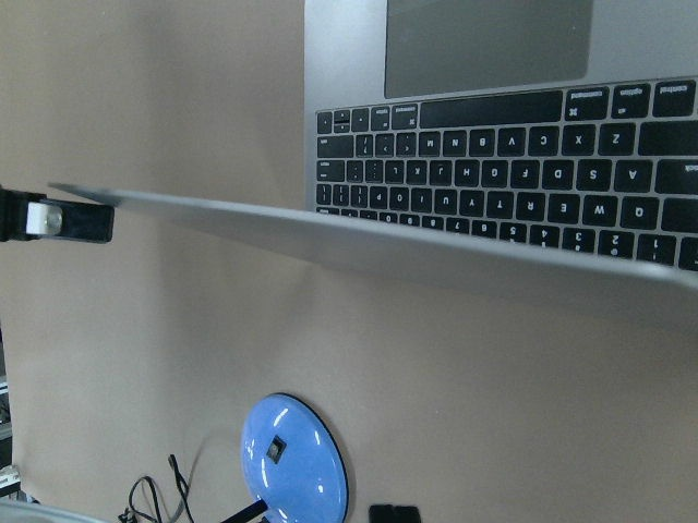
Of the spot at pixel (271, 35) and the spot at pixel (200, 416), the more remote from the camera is the spot at pixel (200, 416).
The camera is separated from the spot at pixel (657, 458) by 27 cm.
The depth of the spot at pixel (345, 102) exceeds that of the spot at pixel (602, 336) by 10 cm.
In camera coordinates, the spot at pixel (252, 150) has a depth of 47 cm.
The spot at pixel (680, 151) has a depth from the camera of 24 cm.
